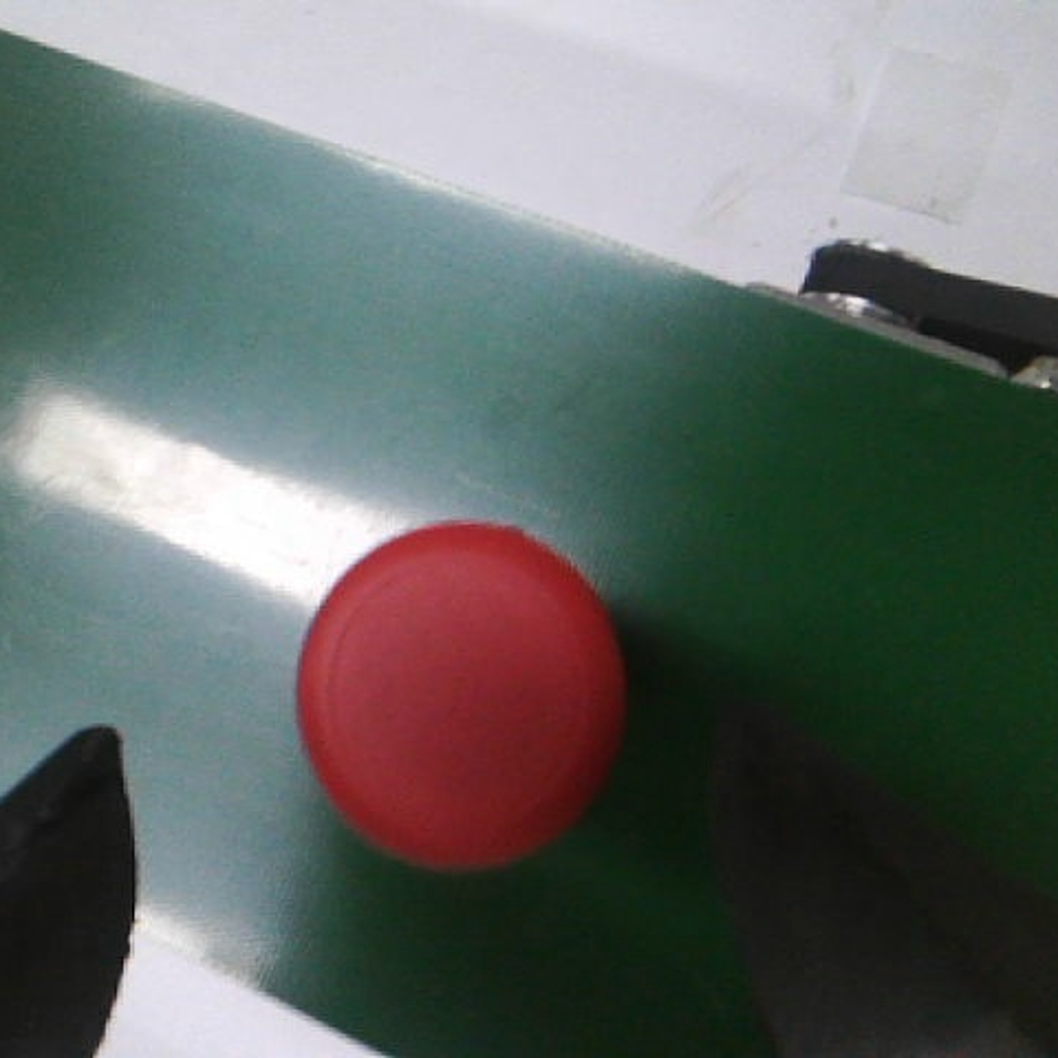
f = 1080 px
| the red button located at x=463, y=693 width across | 4cm |
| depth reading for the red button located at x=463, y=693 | 14cm |
